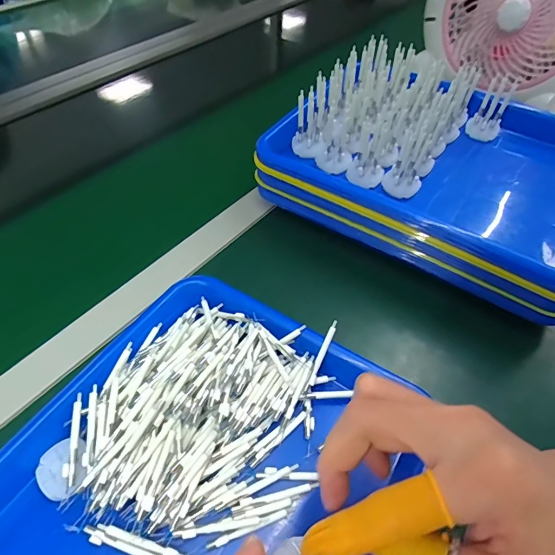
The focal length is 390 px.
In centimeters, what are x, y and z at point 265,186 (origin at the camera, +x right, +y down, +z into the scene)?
(-1.2, -9.7, 41.9)

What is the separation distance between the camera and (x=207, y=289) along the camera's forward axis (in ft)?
1.152

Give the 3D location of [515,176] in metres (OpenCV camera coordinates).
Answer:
(0.245, -0.104, 0.404)

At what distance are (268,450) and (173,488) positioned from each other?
0.067 m

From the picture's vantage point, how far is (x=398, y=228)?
35.7 centimetres

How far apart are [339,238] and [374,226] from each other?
0.059 m

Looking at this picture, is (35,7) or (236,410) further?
(35,7)

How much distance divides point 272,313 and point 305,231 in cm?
13.6

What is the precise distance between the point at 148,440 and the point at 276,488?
3.66 inches

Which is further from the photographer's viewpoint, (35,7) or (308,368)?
(35,7)

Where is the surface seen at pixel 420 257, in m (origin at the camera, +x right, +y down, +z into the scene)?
(0.133, -0.018, 0.364)

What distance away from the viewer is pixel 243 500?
0.850 feet

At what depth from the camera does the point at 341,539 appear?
0.159m

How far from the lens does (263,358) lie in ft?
1.035

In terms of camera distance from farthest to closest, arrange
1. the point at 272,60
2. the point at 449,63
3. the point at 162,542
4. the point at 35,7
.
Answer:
the point at 272,60 > the point at 35,7 > the point at 449,63 > the point at 162,542

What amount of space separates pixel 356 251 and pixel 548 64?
14.61 inches

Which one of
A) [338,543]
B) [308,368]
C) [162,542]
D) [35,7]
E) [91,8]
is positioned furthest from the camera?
[91,8]

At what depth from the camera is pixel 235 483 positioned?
26.7 centimetres

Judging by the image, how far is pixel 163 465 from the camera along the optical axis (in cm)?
25.8

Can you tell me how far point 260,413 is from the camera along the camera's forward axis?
28.6 cm

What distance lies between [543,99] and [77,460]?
2.145 feet

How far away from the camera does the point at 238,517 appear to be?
0.831 feet

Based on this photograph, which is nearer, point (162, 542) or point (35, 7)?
point (162, 542)
